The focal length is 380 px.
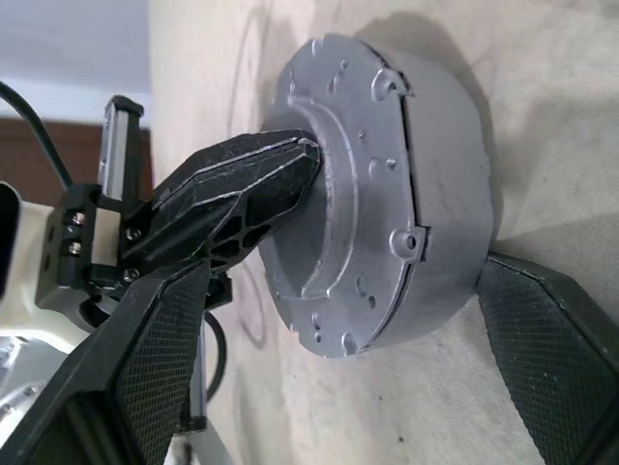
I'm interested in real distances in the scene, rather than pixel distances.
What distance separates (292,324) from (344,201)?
0.052 metres

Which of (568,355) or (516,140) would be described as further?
(516,140)

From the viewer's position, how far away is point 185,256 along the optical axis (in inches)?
4.44

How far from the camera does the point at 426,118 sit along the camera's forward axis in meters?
0.082

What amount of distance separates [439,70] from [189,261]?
76 mm

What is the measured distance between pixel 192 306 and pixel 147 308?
2.0 centimetres

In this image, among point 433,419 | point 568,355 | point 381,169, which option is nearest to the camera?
point 568,355

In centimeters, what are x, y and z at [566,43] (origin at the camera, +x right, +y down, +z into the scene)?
(5.5, -3.9, 7.9)

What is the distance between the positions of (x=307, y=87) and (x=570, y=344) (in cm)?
9.3

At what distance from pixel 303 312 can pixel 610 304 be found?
0.078 meters

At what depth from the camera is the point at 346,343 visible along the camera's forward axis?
97mm

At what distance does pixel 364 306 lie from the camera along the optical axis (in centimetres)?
9.3

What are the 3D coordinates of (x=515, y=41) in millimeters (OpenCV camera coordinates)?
(49, -45, 88)

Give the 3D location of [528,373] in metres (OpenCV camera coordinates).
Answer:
(0.044, 0.028, 0.074)

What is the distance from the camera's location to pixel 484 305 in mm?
88

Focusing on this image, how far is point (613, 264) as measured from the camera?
0.078 metres

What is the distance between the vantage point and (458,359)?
0.107 m

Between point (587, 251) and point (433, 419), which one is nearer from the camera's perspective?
point (587, 251)

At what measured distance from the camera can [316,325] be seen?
0.376 feet

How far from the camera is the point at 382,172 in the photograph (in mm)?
85

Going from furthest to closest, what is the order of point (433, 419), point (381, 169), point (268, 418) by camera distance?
point (268, 418), point (433, 419), point (381, 169)

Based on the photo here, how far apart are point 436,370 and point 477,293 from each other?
0.118ft
